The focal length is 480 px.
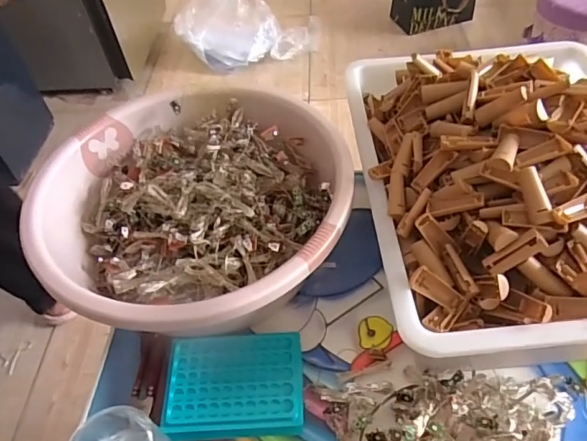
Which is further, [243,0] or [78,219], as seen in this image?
[243,0]

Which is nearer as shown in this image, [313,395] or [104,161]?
[313,395]

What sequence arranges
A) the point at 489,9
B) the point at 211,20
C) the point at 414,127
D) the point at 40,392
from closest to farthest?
the point at 414,127 → the point at 40,392 → the point at 211,20 → the point at 489,9

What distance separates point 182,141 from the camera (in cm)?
60.4

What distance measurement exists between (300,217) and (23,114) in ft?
4.695

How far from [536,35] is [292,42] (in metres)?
0.836

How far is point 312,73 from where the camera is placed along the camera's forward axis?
1.778 m

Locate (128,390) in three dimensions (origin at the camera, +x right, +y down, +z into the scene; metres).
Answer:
(-0.170, 0.176, 0.495)

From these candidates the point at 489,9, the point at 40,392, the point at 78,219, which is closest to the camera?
the point at 78,219

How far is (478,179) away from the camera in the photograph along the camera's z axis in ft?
1.417

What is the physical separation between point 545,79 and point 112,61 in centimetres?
154.3

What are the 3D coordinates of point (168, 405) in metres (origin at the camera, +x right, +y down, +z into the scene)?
(-0.117, 0.173, 0.447)

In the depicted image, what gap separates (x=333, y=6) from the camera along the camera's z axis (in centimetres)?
210.8

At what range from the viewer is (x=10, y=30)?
165.4 centimetres

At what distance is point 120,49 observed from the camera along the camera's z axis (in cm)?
163.1

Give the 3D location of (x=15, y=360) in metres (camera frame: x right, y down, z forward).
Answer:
(-0.625, 0.315, 1.093)

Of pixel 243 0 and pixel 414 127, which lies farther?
pixel 243 0

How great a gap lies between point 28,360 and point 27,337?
0.228 ft

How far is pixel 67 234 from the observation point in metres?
0.529

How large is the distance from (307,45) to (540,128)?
5.030 ft

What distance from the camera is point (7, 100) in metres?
1.666

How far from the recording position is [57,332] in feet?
3.699

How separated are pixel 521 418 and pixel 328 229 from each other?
0.821 feet
